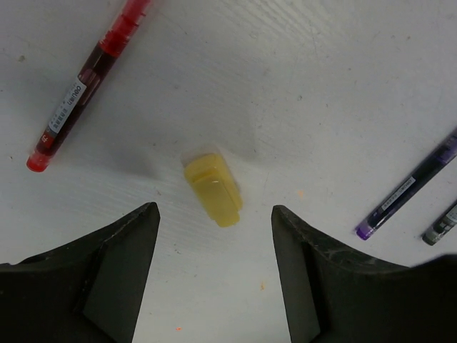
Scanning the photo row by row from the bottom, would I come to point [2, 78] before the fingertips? no
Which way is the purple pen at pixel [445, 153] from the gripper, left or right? right
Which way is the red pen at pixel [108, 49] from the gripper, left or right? left
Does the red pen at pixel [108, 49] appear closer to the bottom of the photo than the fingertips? no
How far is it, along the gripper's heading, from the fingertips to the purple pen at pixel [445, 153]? about 4.2 cm
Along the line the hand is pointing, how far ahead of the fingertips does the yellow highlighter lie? about 1.5 cm
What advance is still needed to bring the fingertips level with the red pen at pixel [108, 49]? about 3.4 cm
